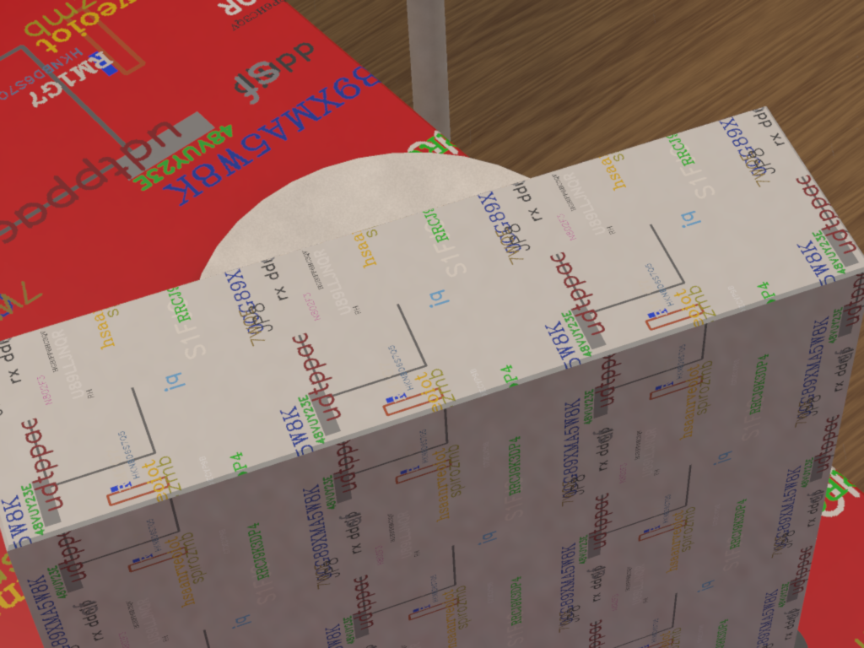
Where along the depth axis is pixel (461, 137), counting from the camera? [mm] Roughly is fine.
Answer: about 1813 mm
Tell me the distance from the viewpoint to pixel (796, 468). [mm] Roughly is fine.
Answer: about 539 mm
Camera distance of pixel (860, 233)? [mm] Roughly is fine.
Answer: about 1731 mm
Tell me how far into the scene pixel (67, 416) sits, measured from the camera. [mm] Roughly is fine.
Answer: about 462 mm
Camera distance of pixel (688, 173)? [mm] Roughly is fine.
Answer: about 499 mm
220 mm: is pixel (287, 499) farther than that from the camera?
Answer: yes
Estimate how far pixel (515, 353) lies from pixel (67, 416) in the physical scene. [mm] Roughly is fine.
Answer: about 101 mm
